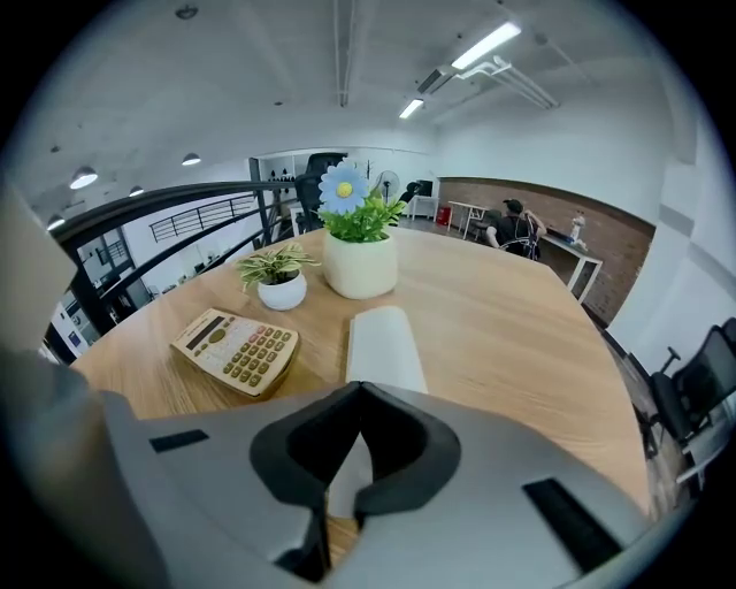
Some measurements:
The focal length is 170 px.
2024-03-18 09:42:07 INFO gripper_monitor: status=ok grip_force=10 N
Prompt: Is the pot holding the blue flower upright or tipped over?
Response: Upright

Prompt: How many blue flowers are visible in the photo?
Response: There is one blue flower.

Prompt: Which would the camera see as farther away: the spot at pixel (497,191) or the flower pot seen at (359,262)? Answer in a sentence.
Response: The more distant is the spot at pixel (497,191).

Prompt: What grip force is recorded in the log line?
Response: 10 N

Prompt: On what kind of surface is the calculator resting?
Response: The calculator is resting on a light wooden tabletop.

